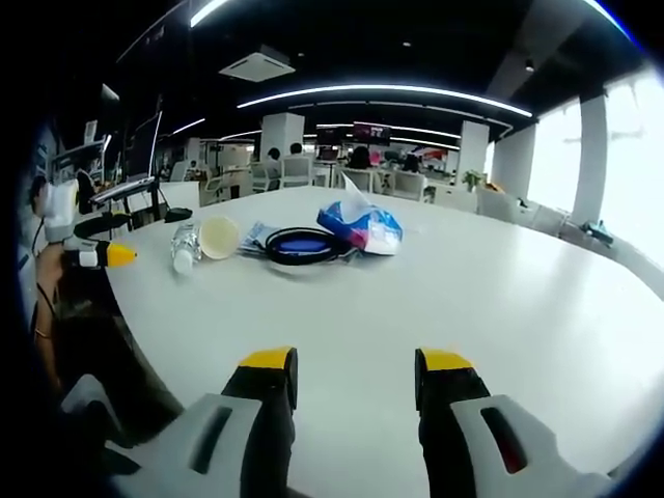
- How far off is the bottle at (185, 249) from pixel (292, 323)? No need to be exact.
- 21 centimeters.
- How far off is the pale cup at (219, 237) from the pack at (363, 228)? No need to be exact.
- 24 centimeters.
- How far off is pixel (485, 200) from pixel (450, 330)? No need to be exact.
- 144 centimeters.
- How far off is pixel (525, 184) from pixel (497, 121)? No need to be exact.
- 218 centimeters.
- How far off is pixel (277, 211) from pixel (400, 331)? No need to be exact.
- 57 centimeters.
